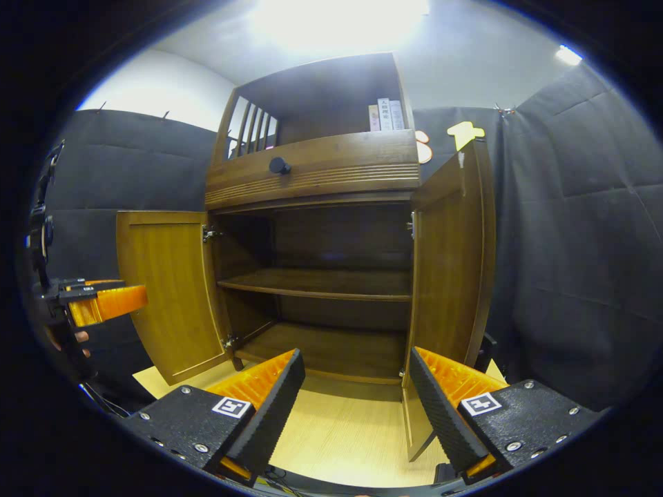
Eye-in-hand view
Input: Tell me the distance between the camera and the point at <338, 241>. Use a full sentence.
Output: As far as I can tell, the point at <338, 241> is 76.6 centimetres from the camera.
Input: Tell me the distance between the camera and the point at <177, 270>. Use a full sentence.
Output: As far as I can tell, the point at <177, 270> is 46.0 centimetres from the camera.
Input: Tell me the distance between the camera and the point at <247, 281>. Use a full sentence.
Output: As far as I can tell, the point at <247, 281> is 57.9 centimetres from the camera.
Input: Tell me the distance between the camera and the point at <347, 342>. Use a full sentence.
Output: As far as I can tell, the point at <347, 342> is 66.3 centimetres from the camera.
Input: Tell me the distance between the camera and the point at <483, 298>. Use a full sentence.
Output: As far as I can tell, the point at <483, 298> is 11.6 centimetres from the camera.
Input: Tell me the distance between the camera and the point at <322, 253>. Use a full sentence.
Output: As far as I can tell, the point at <322, 253> is 78.7 centimetres from the camera.
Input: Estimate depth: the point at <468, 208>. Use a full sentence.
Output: The photo places the point at <468, 208> at a depth of 13.4 centimetres.
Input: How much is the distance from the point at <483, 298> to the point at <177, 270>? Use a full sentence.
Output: Going straight from the point at <483, 298> to the point at <177, 270> covers 60.0 centimetres.
